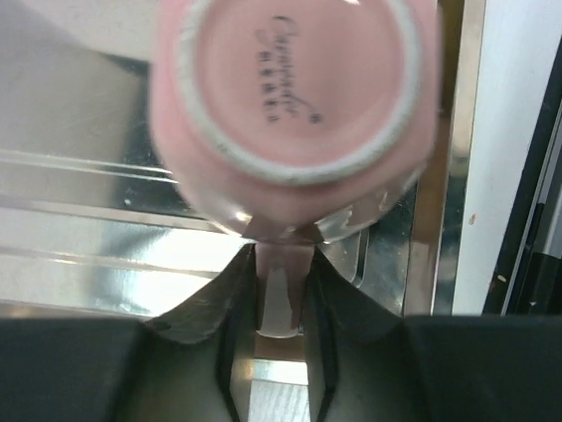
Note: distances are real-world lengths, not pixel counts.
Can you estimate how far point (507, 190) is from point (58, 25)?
23.1 centimetres

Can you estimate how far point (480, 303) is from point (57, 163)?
21.2 centimetres

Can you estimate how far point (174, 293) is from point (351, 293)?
11.3 centimetres

